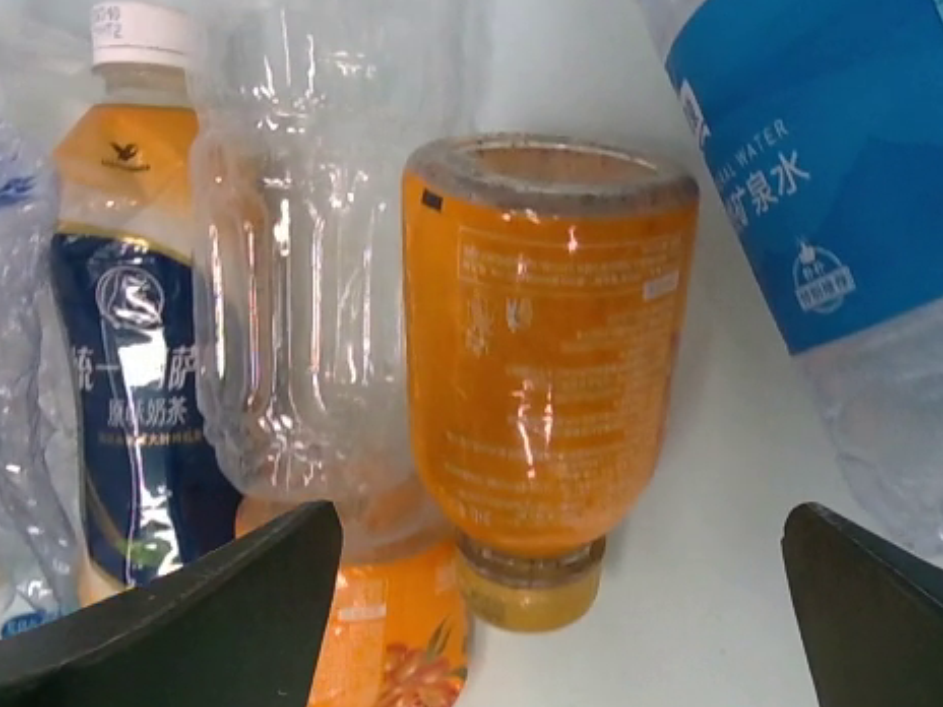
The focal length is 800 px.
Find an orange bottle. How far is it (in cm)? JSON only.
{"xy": [547, 358], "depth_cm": 15.4}
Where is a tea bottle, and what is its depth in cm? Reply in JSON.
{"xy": [131, 330], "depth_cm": 21.9}
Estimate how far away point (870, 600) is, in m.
0.109
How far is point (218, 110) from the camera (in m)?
0.195
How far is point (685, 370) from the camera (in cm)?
20.8
